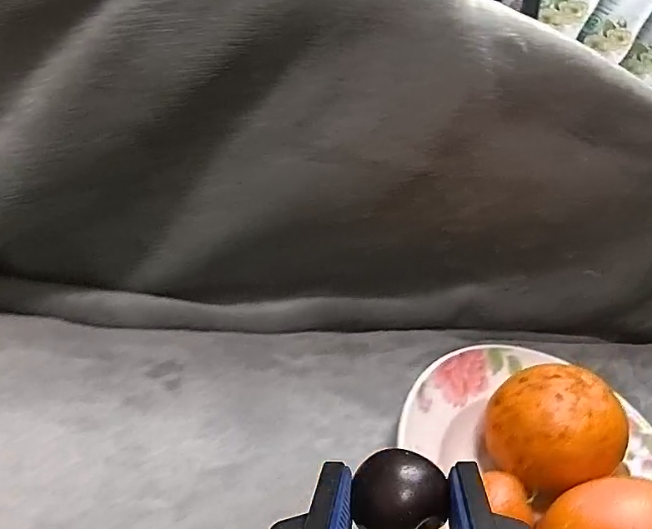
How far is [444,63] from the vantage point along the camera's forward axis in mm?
214

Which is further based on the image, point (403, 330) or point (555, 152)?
point (403, 330)

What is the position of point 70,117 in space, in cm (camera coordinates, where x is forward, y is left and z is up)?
(18.4, 10.4, 6.2)

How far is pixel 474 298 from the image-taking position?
0.326 meters

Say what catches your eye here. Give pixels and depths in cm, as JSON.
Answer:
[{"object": "small tangerine", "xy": [507, 494], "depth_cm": 18.2}, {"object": "grey blanket-covered backrest", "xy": [161, 109], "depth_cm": 19.9}, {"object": "dark plum", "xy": [398, 496], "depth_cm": 10.7}, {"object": "floral plate", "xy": [423, 413], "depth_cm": 22.2}]

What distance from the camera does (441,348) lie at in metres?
0.304

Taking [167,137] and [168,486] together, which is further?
[167,137]

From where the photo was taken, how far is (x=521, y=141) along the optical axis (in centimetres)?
24.8

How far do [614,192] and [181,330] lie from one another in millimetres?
271

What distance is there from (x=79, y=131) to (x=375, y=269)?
17.3 cm

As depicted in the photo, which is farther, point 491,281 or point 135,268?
point 491,281

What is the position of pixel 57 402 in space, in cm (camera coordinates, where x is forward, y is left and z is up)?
(20.0, 12.2, -5.6)

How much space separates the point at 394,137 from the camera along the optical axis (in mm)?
230

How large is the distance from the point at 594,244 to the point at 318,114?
0.211 meters

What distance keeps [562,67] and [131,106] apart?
20.5 cm

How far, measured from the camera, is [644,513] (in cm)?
15.2

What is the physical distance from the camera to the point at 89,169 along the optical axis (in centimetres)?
20.5

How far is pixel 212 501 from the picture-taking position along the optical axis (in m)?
0.186
